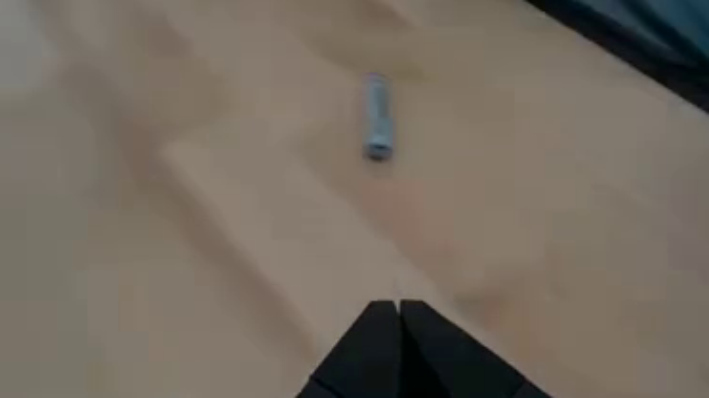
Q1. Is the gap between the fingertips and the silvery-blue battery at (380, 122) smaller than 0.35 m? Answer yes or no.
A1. yes

